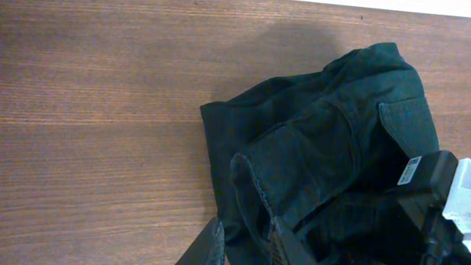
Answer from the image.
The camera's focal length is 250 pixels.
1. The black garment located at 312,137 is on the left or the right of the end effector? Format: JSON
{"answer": "right"}
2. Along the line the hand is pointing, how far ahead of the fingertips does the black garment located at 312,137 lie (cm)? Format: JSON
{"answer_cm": 10.3}
